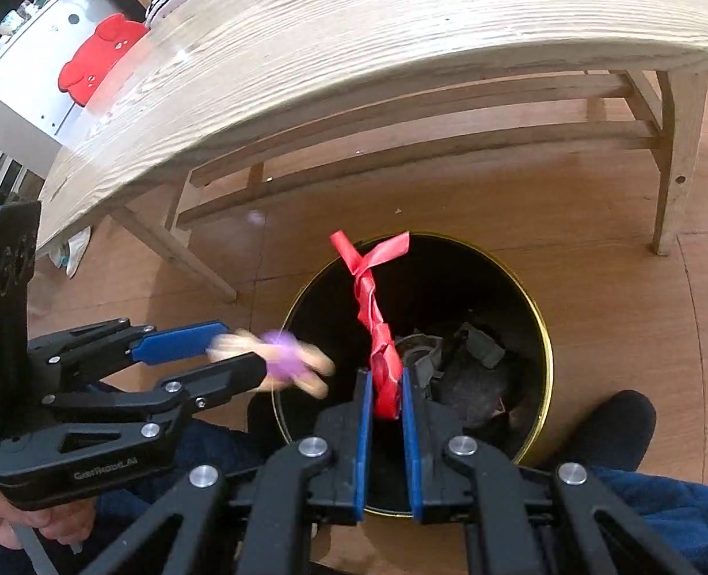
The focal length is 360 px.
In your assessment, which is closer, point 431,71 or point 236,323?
point 431,71

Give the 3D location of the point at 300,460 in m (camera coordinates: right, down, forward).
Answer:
(-0.013, 0.039, 0.073)

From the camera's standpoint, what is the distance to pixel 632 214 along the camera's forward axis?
1.427 feet

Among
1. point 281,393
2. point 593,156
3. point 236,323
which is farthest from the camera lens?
point 236,323

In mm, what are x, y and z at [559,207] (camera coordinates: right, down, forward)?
(333, -134, 496)

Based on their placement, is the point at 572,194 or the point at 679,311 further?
the point at 572,194

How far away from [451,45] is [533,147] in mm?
265

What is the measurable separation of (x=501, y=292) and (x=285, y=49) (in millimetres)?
261

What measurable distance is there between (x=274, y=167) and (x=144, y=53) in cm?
44.3

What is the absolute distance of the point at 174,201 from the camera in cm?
52.2

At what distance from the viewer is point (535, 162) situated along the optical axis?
0.536 m

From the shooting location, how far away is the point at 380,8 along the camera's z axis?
147mm

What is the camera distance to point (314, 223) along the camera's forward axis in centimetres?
69.4

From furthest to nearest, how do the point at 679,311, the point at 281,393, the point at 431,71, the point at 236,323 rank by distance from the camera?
the point at 236,323
the point at 679,311
the point at 281,393
the point at 431,71

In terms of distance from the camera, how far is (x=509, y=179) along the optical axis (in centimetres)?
54.9

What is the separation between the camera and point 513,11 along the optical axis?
0.110 metres

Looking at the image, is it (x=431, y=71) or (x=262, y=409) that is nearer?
(x=431, y=71)

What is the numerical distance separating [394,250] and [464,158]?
0.259 meters

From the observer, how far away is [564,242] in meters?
0.478

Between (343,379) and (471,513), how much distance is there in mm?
369

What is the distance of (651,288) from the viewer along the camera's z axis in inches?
15.48

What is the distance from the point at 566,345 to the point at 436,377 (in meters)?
0.199

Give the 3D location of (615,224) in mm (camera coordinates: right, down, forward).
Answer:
(415, -104, 445)
